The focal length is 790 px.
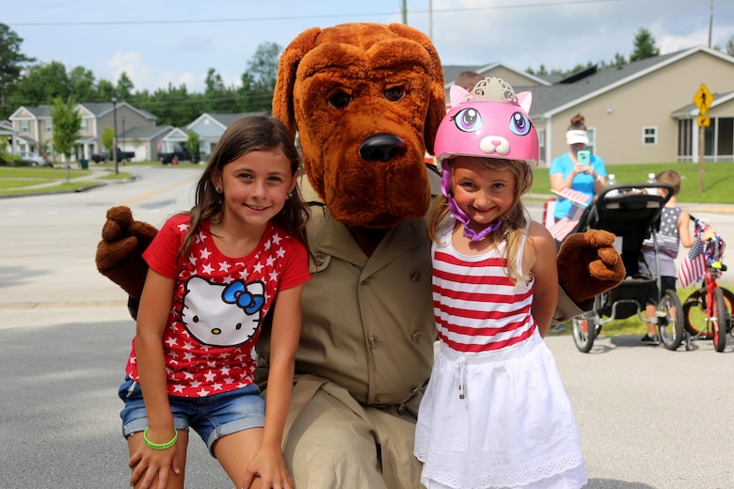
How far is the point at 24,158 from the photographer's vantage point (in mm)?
69375

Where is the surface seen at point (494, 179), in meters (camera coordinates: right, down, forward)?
(0.39, -0.20, 2.45)

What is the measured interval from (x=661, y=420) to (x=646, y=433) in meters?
0.27

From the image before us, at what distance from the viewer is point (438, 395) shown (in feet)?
8.18

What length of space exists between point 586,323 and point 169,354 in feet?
16.3

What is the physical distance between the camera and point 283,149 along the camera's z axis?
2.43m

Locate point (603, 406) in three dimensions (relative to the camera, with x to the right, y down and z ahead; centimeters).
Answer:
(155, 106, 519)

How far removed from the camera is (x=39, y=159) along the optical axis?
6900 centimetres

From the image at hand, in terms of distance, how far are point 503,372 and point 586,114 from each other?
127 feet

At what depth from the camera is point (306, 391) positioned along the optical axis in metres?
2.66

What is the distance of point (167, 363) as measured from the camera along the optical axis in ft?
8.27

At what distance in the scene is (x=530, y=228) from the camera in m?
2.53

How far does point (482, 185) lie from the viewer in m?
2.46

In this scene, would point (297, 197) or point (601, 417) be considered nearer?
point (297, 197)

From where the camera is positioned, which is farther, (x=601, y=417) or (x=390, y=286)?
(x=601, y=417)

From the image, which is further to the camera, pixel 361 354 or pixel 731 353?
pixel 731 353

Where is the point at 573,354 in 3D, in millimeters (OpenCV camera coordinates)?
(1763, 944, 6773)

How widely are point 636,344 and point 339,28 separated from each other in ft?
17.7

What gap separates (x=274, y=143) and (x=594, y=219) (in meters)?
4.56

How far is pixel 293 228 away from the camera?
2609mm

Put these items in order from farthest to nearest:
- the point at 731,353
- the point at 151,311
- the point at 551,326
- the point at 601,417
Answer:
the point at 731,353 > the point at 601,417 > the point at 551,326 > the point at 151,311

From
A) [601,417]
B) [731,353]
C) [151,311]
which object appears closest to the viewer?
[151,311]

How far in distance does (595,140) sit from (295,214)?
38352mm
